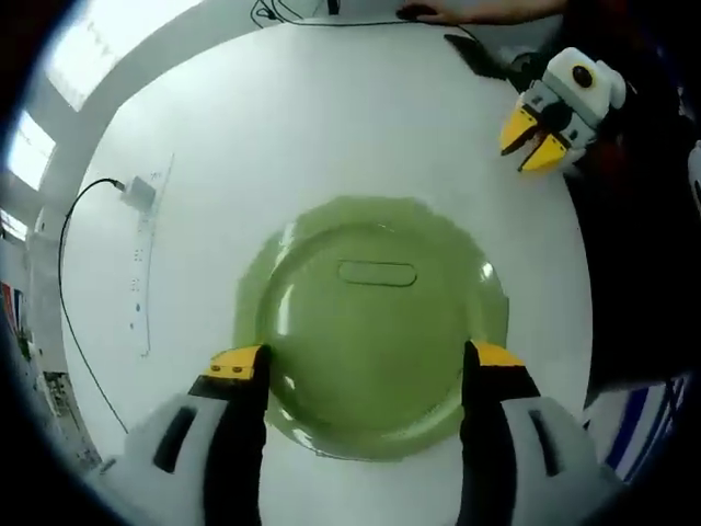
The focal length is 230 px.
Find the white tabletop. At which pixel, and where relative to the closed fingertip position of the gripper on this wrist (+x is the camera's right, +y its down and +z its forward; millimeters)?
[329, 132], offset (-32, -193, 116)

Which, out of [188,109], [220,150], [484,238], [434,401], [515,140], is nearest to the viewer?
[434,401]

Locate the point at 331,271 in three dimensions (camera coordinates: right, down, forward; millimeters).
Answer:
(-15, 9, 123)

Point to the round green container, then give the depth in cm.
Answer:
(371, 333), 11.5 cm

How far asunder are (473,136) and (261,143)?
263 mm

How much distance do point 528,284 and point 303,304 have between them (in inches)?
8.51

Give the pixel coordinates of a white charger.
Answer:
(139, 195)

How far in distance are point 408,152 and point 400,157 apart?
0.011 m

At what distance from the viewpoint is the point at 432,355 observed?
11.1 cm

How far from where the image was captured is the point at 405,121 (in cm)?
24.2

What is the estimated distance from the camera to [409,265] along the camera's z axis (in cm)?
12.3

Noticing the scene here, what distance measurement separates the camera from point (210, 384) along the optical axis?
69 millimetres

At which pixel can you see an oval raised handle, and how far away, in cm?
[377, 272], 12.3 cm

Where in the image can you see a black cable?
(61, 285)

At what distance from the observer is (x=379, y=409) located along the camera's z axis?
0.105m

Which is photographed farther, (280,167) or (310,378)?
(280,167)

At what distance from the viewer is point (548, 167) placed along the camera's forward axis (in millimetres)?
123

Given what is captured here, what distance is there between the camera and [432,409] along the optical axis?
0.103 meters

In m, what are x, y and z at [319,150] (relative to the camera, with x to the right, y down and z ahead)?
(-0.043, -0.114, 0.233)

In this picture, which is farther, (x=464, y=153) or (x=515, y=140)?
(x=464, y=153)

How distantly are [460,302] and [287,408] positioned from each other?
114 millimetres

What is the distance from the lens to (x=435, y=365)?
0.110 metres
